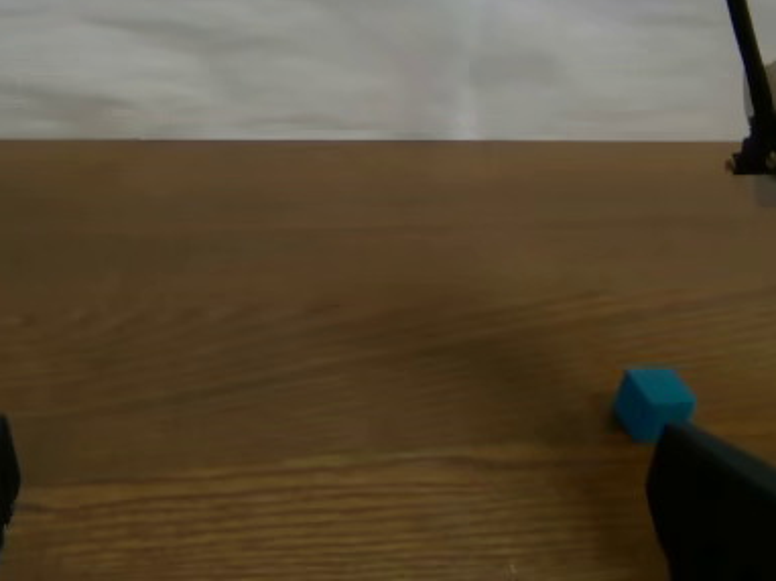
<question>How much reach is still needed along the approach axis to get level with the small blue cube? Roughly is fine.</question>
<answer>About 8 inches.</answer>
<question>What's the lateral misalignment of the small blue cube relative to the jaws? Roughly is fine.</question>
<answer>From here, 6 inches to the right.</answer>
